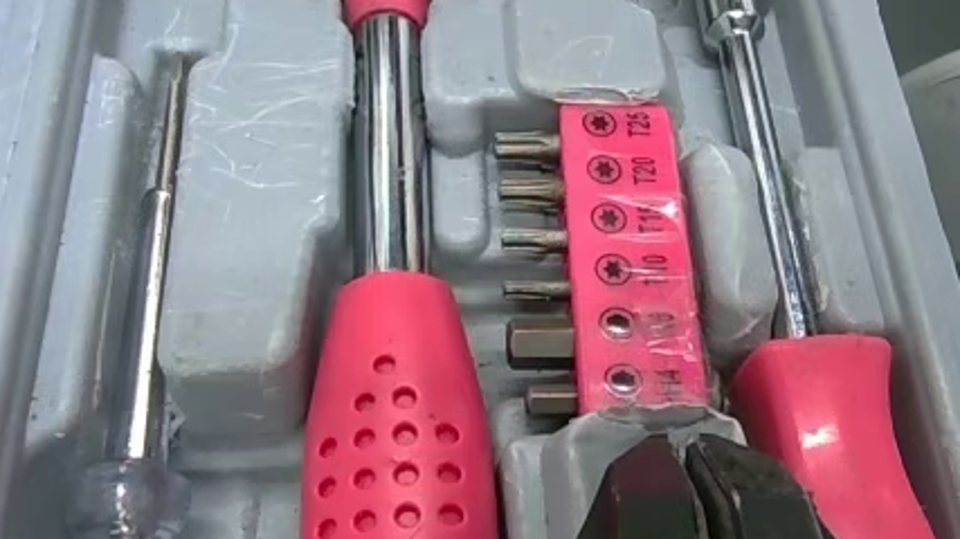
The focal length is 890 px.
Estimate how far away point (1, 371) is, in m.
0.093
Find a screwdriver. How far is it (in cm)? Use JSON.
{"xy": [812, 391], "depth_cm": 10.4}
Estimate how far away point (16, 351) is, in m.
0.095
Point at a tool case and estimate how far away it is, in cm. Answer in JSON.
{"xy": [32, 28], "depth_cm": 11.0}
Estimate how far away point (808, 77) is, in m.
0.129
